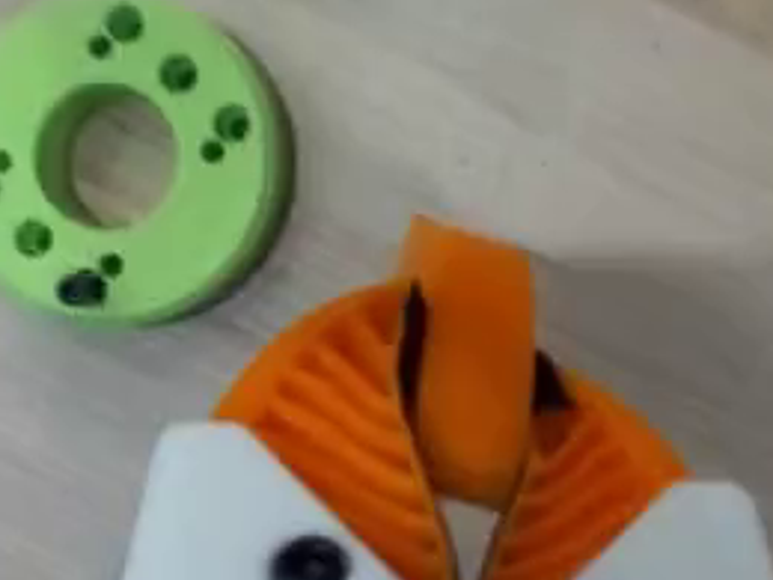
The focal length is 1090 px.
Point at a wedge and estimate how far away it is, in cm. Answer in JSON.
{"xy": [468, 355], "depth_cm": 18.1}
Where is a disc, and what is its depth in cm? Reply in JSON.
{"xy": [117, 153], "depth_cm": 30.1}
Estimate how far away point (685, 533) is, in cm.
15.7
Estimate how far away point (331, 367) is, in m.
0.173
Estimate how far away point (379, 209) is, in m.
0.299
